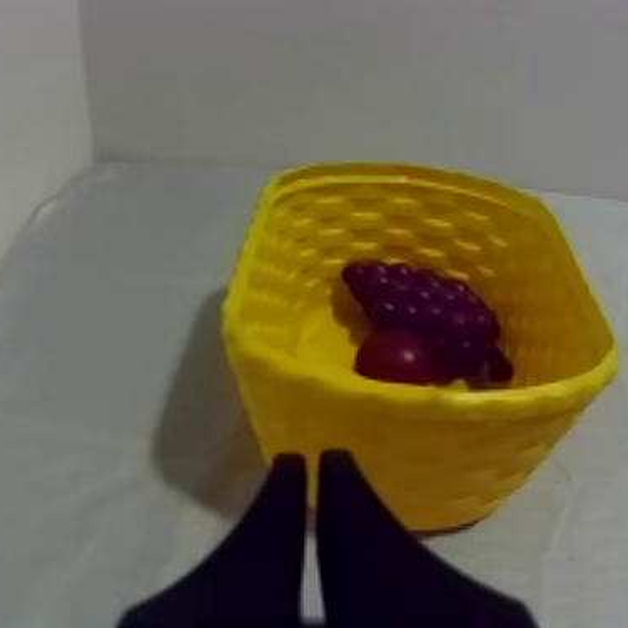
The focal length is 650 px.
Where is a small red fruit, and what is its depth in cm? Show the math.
Location: (393, 356)
Opposite edges: (357, 352), (432, 358)
Size in the image = √((432 − 357)² + (358 − 352)²) = 75 px
Actual size ≈ 4.5 cm
Distance = focal length × actual size / size in the image = 650 × 4.5 / 75 = 39.0 cm
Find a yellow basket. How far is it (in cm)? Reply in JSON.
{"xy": [451, 443], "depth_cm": 25.6}
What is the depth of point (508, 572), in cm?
29.3
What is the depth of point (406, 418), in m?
0.248
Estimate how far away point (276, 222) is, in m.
0.397
